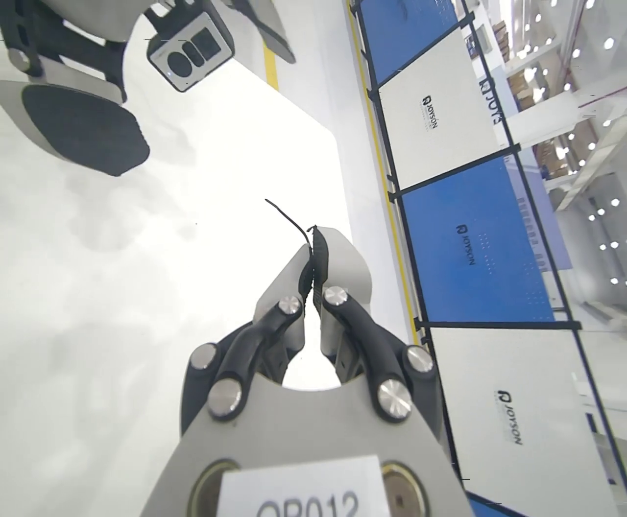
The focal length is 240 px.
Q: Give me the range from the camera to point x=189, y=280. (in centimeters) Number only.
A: 27.7
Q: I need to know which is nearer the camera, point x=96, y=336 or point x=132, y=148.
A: point x=132, y=148
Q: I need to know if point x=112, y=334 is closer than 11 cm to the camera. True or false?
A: false
